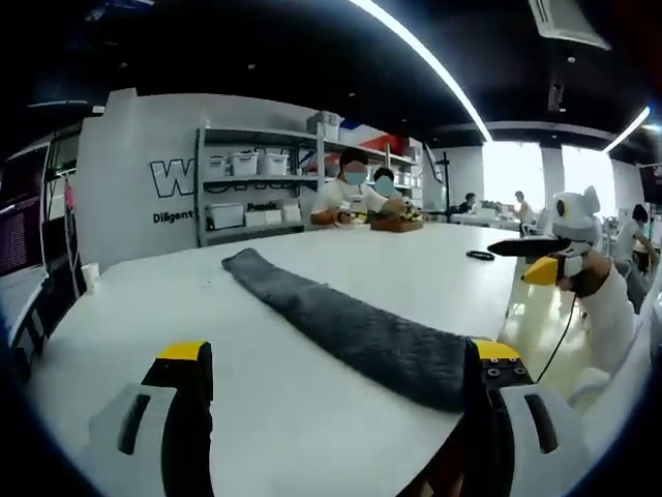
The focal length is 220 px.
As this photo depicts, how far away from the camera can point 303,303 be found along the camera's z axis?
1.148 feet

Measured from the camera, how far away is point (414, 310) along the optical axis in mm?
372

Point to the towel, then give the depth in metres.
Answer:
[342, 326], 0.295 metres

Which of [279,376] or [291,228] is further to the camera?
[291,228]

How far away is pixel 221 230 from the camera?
209.3 centimetres

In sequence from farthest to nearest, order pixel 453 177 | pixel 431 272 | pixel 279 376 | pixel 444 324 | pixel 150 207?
pixel 453 177 > pixel 150 207 > pixel 431 272 > pixel 444 324 > pixel 279 376

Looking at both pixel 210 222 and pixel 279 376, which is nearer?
pixel 279 376

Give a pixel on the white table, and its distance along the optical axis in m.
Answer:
(154, 311), 0.334 m

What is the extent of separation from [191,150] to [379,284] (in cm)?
277.1

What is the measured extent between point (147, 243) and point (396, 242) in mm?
2660

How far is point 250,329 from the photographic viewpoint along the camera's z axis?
31.7 centimetres

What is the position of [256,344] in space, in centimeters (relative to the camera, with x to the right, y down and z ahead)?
(-11.4, 13.9, 28.0)

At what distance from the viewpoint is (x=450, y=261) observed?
66.5 cm

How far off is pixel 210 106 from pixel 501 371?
10.736ft

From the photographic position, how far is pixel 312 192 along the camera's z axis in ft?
11.139

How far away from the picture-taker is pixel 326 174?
3.320 m

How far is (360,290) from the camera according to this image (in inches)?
18.64

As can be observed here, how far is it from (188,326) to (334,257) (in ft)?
1.782

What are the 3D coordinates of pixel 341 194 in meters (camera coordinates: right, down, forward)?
(0.054, -0.422, 1.687)
